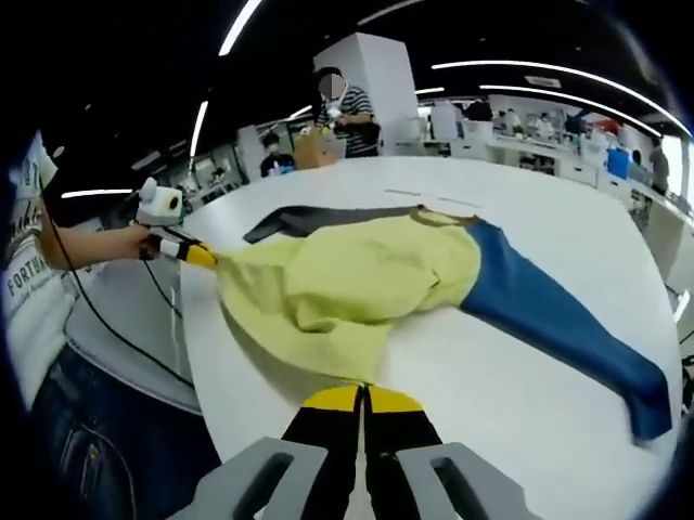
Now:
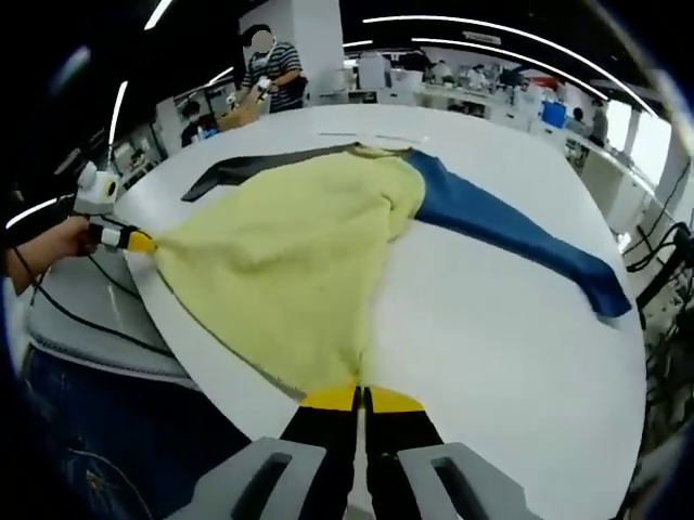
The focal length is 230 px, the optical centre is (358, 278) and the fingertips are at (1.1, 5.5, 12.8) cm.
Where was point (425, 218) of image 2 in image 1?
[471, 307]
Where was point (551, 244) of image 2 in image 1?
[603, 347]
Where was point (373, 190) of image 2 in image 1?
[426, 262]
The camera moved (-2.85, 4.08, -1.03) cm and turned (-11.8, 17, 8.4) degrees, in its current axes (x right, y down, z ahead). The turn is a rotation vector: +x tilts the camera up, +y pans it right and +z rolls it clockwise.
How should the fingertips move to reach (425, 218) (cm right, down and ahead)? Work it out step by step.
Match in image 1: (471, 307)
Lens distortion: too large to triangulate
Depth ≈ 24.8 cm
Right of the camera ≈ 7.6 cm
Down from the camera ≈ -6.9 cm
Offset = (right, down, depth) − fingertips = (7.6, -6.9, 24.8) − (1.1, 5.5, 12.8) = (6.5, -12.4, 12.0) cm
Would the fingertips close on that exact spot? no
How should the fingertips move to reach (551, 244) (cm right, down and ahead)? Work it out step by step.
Match in image 1: (603, 347)
Lens distortion: too large to triangulate
Depth ≈ 19.1 cm
Right of the camera ≈ 21.8 cm
Down from the camera ≈ -3.9 cm
Offset = (right, down, depth) − fingertips = (21.8, -3.9, 19.1) − (1.1, 5.5, 12.8) = (20.7, -9.4, 6.3) cm
Would the fingertips close on that exact spot? no
